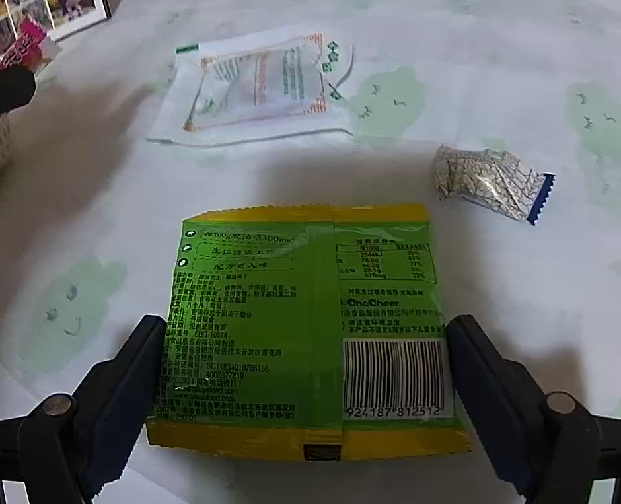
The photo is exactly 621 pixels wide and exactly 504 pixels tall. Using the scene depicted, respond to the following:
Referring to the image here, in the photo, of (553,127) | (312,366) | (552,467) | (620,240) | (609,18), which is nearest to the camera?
(552,467)

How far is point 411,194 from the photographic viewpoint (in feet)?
0.535

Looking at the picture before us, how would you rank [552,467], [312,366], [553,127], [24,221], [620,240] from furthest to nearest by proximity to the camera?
[24,221]
[553,127]
[620,240]
[312,366]
[552,467]

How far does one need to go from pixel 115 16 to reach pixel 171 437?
497 millimetres

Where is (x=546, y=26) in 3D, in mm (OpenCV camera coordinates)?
(176, -162, 229)

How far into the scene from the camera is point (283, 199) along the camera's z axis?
0.173 meters

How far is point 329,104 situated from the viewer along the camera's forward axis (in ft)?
0.620

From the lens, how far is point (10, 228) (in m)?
0.197

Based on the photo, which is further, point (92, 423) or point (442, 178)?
point (442, 178)

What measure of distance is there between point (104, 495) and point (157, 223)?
0.120 m

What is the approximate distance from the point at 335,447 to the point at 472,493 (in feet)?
0.151

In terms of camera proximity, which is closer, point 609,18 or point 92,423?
point 92,423

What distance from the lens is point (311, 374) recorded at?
104 millimetres

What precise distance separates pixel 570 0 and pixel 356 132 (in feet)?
0.880

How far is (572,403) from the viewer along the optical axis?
7.0 cm

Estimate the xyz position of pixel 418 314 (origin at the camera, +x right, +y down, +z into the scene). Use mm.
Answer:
(31, 18, 113)

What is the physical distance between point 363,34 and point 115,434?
27.0 centimetres

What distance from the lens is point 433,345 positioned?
108 mm

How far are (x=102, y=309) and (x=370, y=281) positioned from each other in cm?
11.1

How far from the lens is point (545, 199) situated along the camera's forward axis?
14.3cm

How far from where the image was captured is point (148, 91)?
255mm

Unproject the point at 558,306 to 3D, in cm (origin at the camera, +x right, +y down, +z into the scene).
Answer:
(8.7, 2.1, 12.3)
